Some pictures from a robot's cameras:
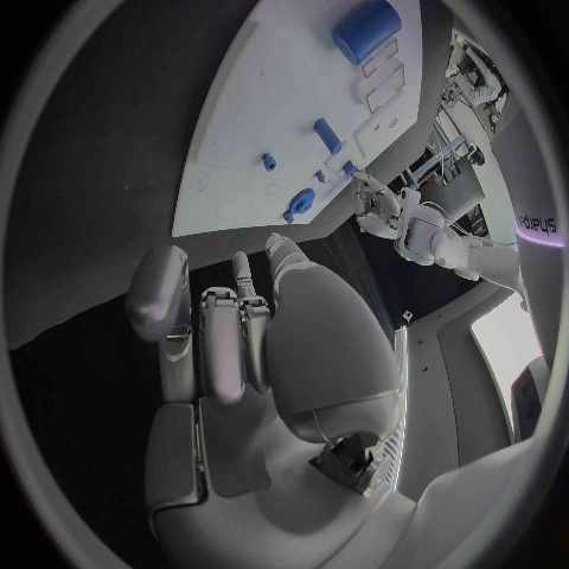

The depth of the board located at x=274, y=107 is 0.11m.
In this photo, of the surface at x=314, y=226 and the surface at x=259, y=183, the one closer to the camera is the surface at x=259, y=183.
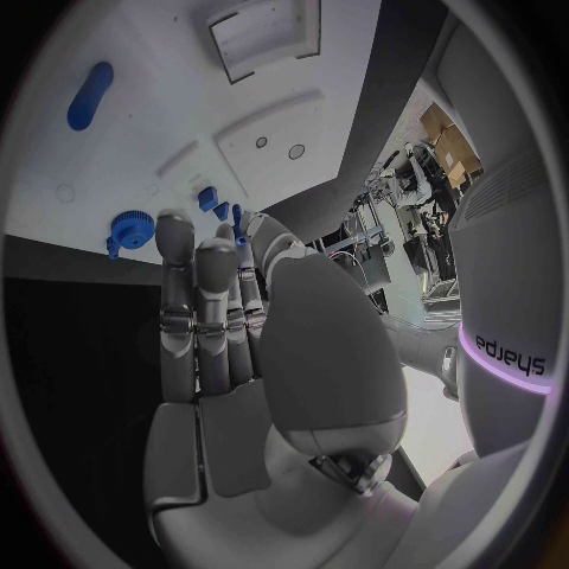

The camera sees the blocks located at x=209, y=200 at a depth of 0.17m.
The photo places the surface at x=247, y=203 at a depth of 0.25m.
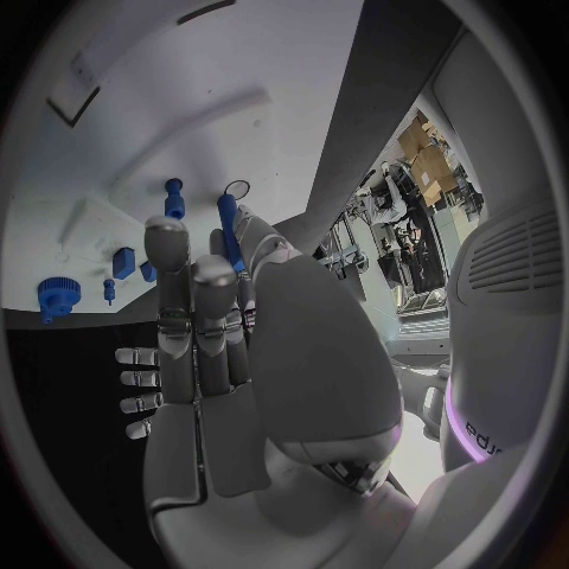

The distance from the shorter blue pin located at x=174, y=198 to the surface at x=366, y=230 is 3.69m.
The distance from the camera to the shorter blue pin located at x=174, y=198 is 0.08m.
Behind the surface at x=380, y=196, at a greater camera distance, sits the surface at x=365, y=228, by 0.70m.
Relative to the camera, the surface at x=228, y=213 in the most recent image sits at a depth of 0.11m.
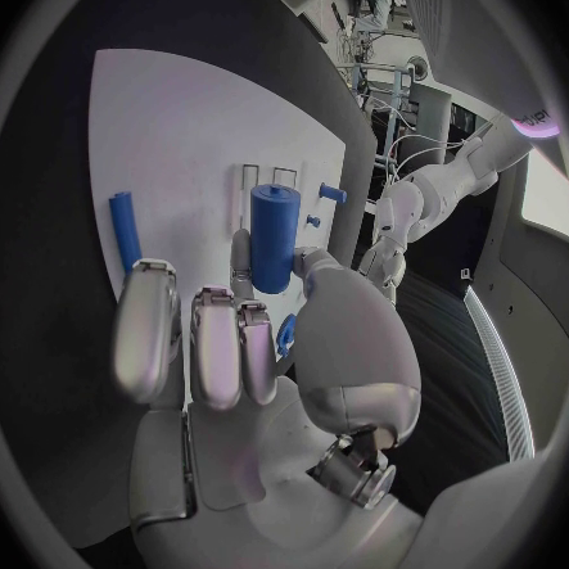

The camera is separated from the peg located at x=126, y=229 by 0.07m.
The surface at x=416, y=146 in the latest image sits 1.05m from the camera.
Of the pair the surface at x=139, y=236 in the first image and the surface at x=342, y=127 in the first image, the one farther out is the surface at x=342, y=127 in the first image.
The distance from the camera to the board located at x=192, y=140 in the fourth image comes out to 0.10m.
